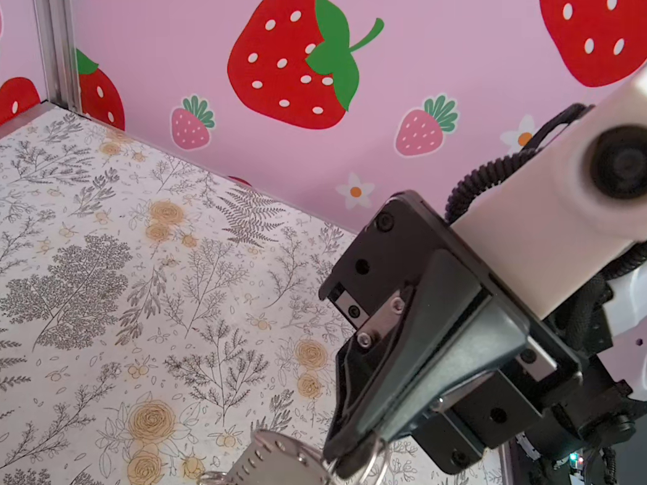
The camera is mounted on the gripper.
the spot at column 124, row 305 depth from viewpoint (cm)	44.2
the spot at column 190, row 455 depth from viewpoint (cm)	35.0
the spot at column 496, row 480 depth from viewpoint (cm)	42.8
the spot at column 508, row 400 depth from viewpoint (cm)	16.2
